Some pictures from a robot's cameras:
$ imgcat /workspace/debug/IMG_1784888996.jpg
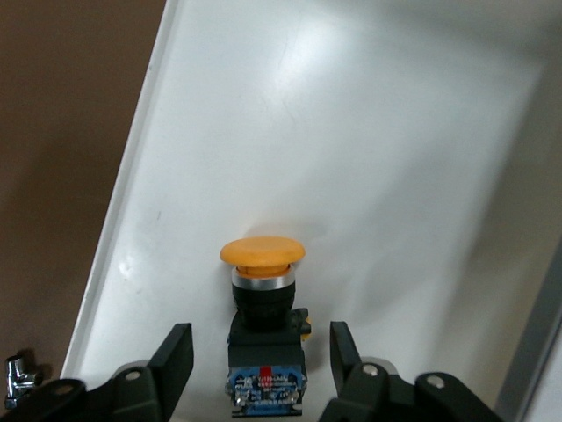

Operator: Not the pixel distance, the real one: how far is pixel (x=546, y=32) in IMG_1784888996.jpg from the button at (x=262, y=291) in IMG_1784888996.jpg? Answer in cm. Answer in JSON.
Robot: {"answer_cm": 19.0}
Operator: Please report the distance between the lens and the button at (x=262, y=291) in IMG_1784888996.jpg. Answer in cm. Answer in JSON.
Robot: {"answer_cm": 14.8}
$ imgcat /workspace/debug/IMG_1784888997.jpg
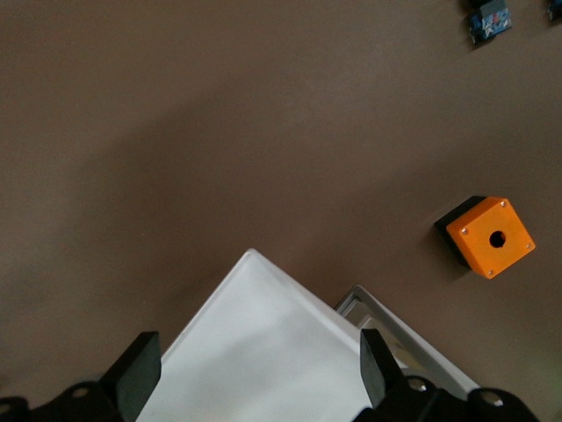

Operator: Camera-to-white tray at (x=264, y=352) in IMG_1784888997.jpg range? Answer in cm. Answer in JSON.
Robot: {"answer_cm": 25.5}
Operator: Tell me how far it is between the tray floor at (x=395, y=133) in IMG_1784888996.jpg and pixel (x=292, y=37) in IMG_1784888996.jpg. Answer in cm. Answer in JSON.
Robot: {"answer_cm": 7.2}
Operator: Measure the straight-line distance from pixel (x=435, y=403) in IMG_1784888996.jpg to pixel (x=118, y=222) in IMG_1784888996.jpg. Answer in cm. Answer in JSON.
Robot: {"answer_cm": 16.7}
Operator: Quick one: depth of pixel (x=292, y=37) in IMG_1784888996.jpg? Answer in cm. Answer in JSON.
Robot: {"answer_cm": 17.2}
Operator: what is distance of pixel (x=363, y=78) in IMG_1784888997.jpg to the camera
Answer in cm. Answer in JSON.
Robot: {"answer_cm": 44.9}
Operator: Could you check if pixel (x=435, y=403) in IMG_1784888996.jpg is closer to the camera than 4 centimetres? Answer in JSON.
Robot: {"answer": false}
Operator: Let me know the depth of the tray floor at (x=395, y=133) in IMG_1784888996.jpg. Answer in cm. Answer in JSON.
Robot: {"answer_cm": 17.6}
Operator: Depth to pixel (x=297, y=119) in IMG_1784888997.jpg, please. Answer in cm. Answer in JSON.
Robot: {"answer_cm": 45.2}
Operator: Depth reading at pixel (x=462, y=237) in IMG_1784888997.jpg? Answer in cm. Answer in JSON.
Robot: {"answer_cm": 41.8}
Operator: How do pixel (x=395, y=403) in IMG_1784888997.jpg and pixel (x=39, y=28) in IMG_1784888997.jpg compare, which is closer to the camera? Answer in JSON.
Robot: {"answer": "pixel (x=395, y=403) in IMG_1784888997.jpg"}
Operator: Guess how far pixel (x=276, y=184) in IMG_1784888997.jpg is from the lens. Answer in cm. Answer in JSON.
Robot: {"answer_cm": 46.1}
